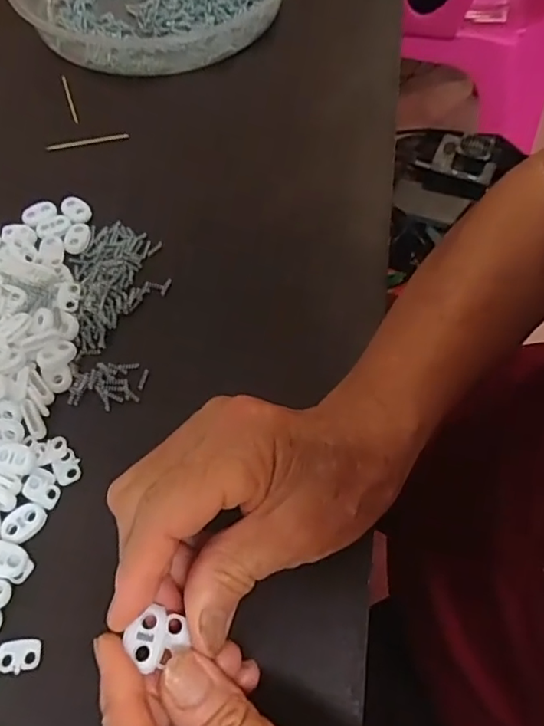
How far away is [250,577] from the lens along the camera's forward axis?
0.665ft

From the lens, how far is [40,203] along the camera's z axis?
0.36m

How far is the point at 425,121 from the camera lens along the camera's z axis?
5.216 feet

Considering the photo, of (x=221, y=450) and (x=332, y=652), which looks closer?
(x=221, y=450)

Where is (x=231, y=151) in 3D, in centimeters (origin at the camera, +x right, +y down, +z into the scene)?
(-2.9, -14.6, 39.7)

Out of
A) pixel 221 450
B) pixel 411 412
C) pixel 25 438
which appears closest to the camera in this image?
pixel 221 450

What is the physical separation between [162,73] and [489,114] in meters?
1.45

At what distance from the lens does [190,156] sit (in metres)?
0.39

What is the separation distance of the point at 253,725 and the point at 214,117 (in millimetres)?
374

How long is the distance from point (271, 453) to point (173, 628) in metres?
0.07

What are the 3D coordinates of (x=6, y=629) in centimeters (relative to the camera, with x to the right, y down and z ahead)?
(-11.8, 11.8, 24.2)

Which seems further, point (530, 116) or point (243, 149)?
point (530, 116)

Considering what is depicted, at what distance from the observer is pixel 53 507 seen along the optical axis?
27.0cm

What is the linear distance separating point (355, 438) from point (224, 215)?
0.20 m

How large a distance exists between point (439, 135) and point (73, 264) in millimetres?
638

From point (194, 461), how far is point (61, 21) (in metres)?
0.45

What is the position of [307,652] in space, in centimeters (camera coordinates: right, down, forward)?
(1.5, 12.6, 25.0)

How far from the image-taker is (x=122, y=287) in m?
0.34

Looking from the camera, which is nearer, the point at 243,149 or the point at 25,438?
the point at 25,438

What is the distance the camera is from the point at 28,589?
9.93 inches

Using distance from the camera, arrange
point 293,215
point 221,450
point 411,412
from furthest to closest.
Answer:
1. point 293,215
2. point 411,412
3. point 221,450

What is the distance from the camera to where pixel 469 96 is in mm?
1542

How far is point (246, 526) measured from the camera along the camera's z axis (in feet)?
0.66
